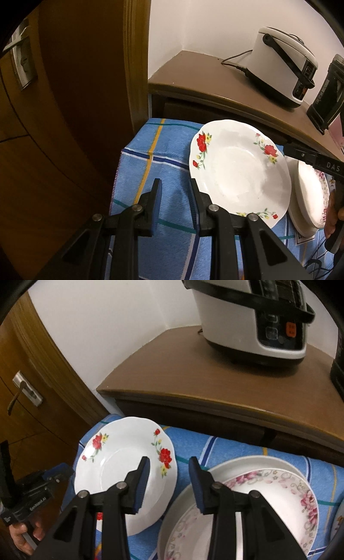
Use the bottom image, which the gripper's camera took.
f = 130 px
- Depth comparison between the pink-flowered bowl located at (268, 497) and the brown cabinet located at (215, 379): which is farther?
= brown cabinet
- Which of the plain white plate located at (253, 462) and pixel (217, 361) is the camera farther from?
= pixel (217, 361)
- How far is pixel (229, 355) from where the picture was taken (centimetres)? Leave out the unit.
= 16.7
